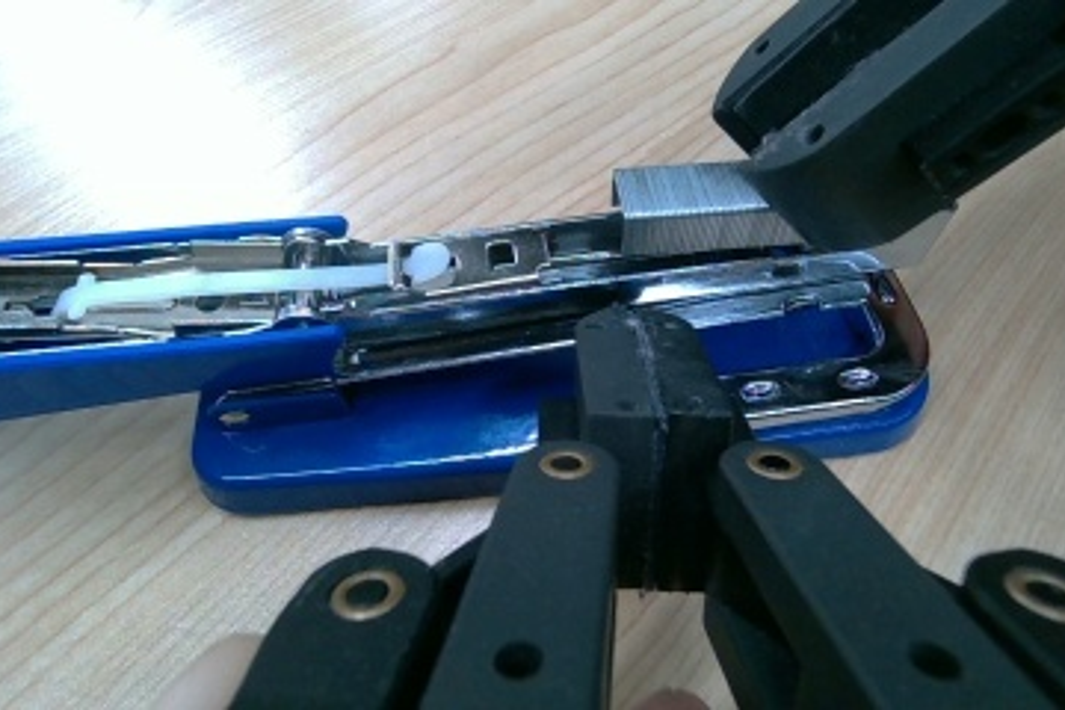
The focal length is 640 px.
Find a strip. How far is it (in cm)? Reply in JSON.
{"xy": [684, 214], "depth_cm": 9.7}
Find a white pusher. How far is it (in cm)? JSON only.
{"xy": [235, 279], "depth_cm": 9.9}
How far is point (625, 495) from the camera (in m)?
0.067
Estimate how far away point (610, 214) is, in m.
0.108
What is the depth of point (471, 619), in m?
0.045
